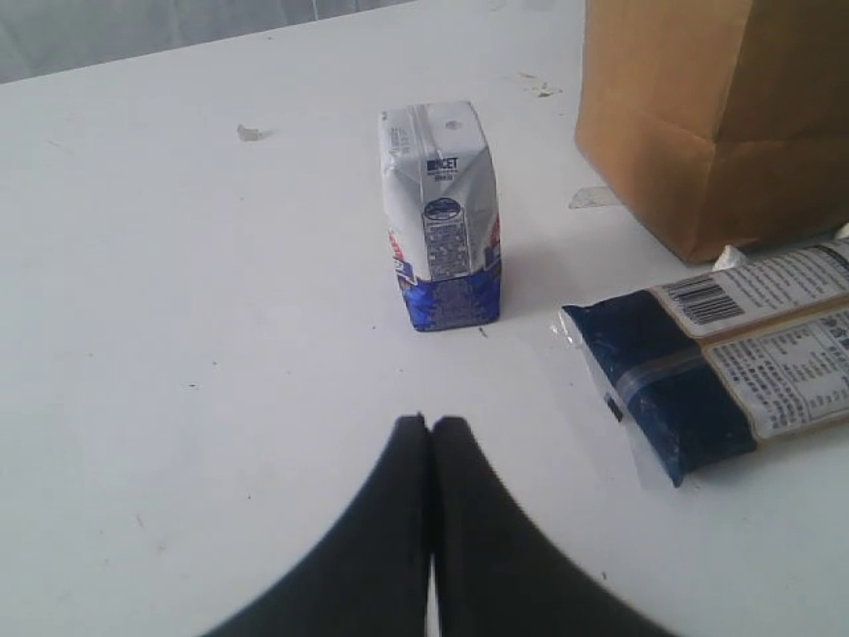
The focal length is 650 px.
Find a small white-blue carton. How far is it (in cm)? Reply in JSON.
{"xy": [443, 220], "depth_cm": 28.3}
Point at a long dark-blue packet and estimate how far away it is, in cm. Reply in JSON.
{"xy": [723, 365], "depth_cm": 26.5}
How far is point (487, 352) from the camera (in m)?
0.315
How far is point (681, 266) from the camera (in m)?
0.346
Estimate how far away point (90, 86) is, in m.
0.601
